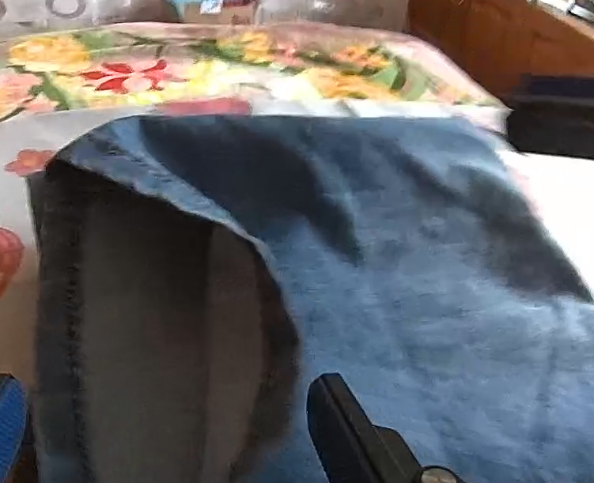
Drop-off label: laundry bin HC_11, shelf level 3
Q1. Which of the surface at [148, 51] and the surface at [312, 187] is the camera farther from? Answer in a sentence.
A1. That would be the surface at [148, 51].

Q2. Based on this photo, what's the distance between the jeans seen at [376, 285] and the surface at [85, 194] in cm? Tell me briefly.
A2. Roughly 12.1 cm.

Q3. What depth would a depth sensor at the camera report for the surface at [288, 27] in cm? Tell me briefly.
A3. Looks like 141.5 cm.

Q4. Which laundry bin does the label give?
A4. HC_11

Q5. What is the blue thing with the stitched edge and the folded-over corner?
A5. It looks like a piece of denim clothing, such as a pair of jeans.

Q6. Could you estimate how far the jeans seen at [376, 285] is from the camera in cm? Tell me briefly.
A6. About 19.8 cm.

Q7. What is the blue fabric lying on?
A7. A cloth with a flower pattern

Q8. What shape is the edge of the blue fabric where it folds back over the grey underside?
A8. It is a curved edge that arcs downward from the upper left.

